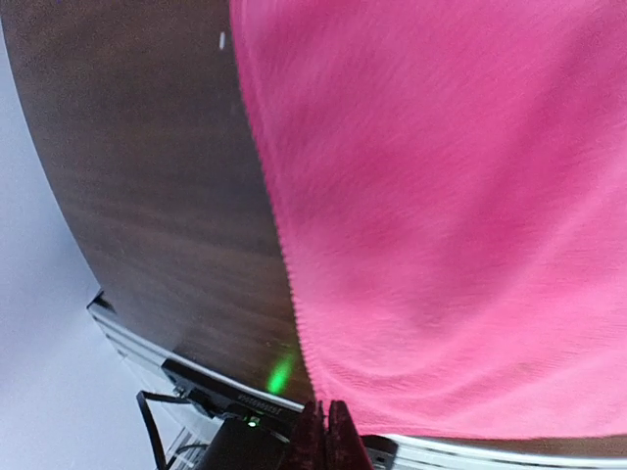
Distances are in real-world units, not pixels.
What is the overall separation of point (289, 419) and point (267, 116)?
19.5 centimetres

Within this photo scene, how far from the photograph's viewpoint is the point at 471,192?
0.079 metres

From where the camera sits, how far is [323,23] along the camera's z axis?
0.068 meters

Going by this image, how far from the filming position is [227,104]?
94 millimetres

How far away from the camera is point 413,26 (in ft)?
0.204

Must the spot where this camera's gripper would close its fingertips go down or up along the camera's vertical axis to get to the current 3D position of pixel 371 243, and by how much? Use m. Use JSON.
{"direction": "up", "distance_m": 0.053}

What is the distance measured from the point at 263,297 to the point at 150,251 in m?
0.072

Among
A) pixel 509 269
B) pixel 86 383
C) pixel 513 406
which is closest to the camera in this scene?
pixel 509 269

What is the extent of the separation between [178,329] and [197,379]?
59mm

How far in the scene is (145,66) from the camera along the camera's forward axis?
3.75 inches

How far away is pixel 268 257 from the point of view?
4.99 inches

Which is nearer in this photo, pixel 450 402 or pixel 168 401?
pixel 450 402

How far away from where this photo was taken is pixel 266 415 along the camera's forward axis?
8.20 inches

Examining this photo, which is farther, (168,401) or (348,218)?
(168,401)

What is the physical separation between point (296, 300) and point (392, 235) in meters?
0.053

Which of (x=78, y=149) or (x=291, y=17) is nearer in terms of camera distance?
(x=291, y=17)

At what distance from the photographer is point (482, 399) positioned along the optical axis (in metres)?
0.125

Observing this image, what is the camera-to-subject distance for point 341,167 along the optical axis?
0.300 ft

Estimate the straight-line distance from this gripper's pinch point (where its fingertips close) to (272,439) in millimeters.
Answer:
140

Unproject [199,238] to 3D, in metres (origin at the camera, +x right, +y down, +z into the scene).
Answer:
(-0.054, -0.003, 0.138)

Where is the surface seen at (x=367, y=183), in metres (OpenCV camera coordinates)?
(0.013, -0.017, 0.091)

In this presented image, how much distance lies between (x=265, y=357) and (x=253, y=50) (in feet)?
0.504

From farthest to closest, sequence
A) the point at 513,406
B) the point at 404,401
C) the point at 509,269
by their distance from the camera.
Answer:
the point at 404,401
the point at 513,406
the point at 509,269

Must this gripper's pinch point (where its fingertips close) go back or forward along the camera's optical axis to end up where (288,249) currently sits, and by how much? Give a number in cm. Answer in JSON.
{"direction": "forward", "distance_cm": 2.4}

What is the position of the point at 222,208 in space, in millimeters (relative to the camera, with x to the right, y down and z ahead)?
(-38, -14, 121)

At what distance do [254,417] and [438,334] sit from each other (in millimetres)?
160

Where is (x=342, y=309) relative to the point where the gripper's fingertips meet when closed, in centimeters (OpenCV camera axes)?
(0.7, -2.8, 3.1)
